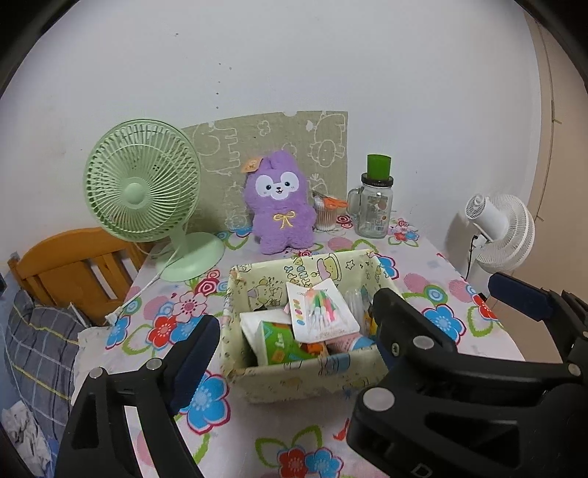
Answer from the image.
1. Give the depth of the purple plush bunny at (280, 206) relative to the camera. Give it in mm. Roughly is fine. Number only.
450
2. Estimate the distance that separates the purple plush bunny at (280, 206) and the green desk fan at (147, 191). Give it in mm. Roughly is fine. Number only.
259
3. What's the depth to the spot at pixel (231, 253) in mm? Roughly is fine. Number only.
498
